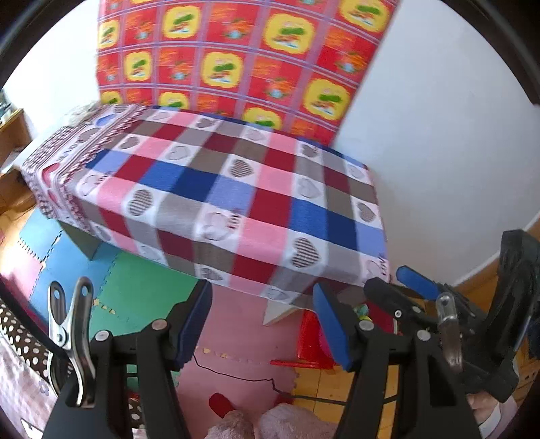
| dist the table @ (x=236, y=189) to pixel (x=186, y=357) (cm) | 34.5 |
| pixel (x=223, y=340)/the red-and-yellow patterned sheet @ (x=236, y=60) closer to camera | red-and-yellow patterned sheet @ (x=236, y=60) |
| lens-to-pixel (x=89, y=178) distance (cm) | 32.2 |
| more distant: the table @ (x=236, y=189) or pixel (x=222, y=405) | pixel (x=222, y=405) |
